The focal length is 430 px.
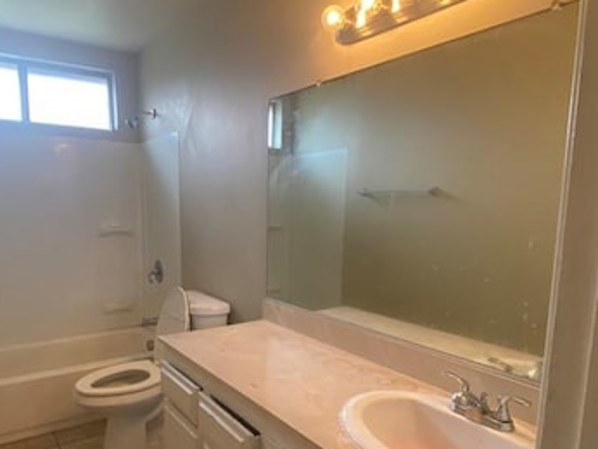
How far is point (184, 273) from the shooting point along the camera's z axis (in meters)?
2.72

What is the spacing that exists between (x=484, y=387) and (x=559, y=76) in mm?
838

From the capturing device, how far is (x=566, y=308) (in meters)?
0.45

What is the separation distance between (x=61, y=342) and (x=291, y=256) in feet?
6.86

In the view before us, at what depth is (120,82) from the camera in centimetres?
323

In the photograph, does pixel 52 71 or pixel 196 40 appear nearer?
pixel 196 40

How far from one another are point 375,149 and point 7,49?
2.63 m

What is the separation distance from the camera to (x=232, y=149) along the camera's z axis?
88.5 inches

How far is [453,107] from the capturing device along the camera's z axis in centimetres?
143

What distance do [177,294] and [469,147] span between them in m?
1.67

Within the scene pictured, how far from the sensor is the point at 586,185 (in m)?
0.45

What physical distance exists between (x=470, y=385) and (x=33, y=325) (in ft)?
9.60

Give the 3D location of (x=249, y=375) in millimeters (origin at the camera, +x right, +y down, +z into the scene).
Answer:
(-173, 509, 1363)

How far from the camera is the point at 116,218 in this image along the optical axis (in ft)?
10.6

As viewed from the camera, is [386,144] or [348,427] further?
[386,144]

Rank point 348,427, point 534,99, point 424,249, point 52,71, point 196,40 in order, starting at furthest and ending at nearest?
point 52,71 → point 196,40 → point 424,249 → point 534,99 → point 348,427

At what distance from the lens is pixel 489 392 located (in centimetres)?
122

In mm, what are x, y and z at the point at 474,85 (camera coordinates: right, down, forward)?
(498, -396, 1373)

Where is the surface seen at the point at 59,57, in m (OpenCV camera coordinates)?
(-1.71, -1.16, 2.96)

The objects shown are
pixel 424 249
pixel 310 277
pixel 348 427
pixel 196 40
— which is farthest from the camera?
pixel 196 40

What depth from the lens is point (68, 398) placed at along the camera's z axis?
2.46 meters

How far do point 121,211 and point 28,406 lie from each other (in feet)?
5.05

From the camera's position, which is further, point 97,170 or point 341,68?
point 97,170
